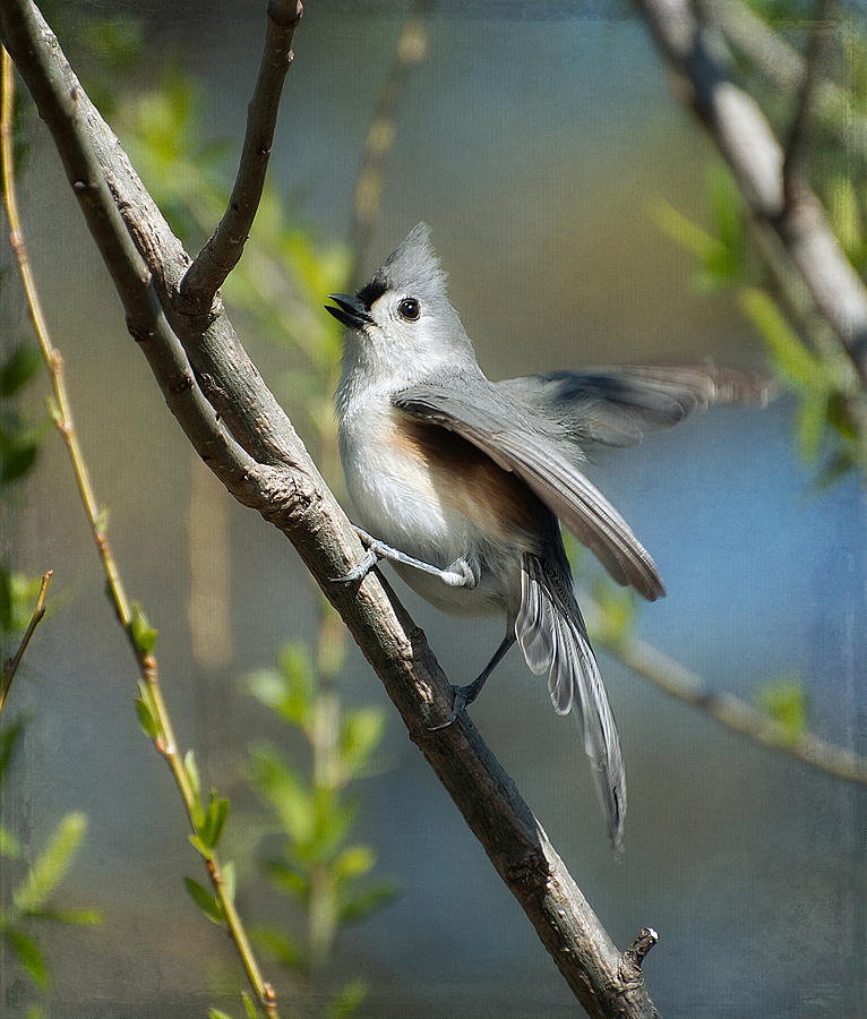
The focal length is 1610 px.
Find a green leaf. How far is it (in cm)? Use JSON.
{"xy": [51, 864], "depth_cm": 31.6}
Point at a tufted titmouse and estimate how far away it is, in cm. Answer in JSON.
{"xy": [498, 481], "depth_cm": 38.1}
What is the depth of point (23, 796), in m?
0.353
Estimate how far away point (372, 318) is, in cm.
41.4
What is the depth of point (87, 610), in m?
0.422
